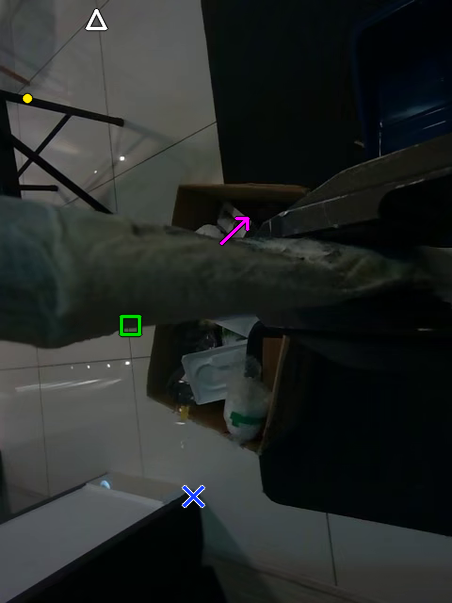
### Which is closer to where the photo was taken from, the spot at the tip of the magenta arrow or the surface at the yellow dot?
The spot at the tip of the magenta arrow

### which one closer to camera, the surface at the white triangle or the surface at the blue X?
The surface at the blue X

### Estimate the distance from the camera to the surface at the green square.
62 millimetres

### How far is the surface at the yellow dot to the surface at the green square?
977 millimetres

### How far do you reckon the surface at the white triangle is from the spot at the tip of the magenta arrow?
939 millimetres

